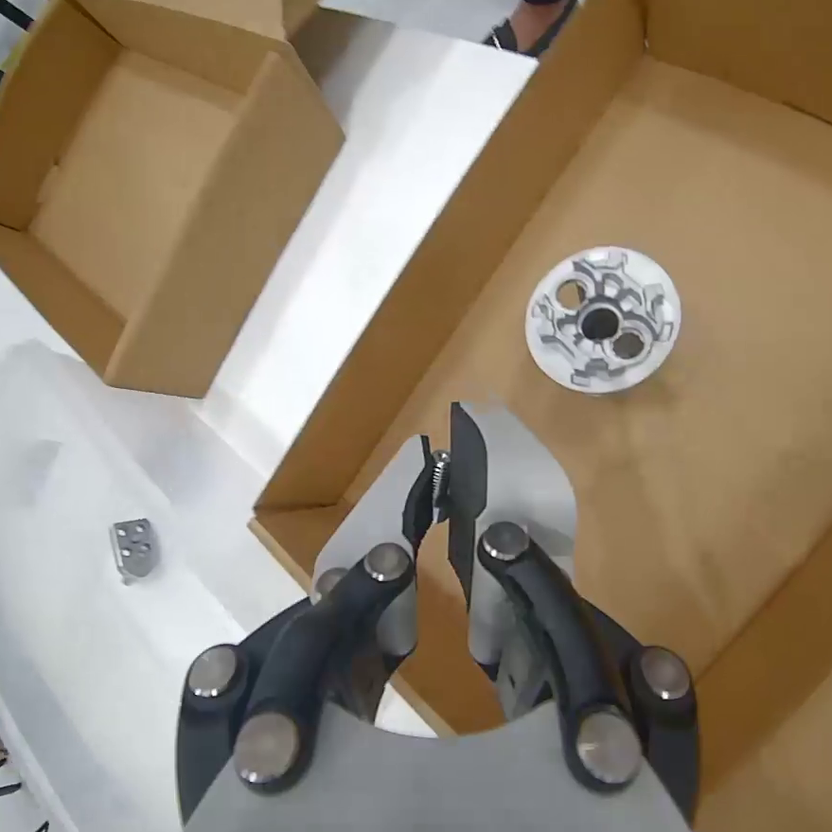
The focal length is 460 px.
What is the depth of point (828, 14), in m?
0.158
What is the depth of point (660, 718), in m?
0.063
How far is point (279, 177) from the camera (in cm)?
26.8
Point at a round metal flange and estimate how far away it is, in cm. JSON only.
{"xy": [601, 322], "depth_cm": 17.9}
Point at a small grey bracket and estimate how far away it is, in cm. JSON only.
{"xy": [134, 544], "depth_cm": 31.6}
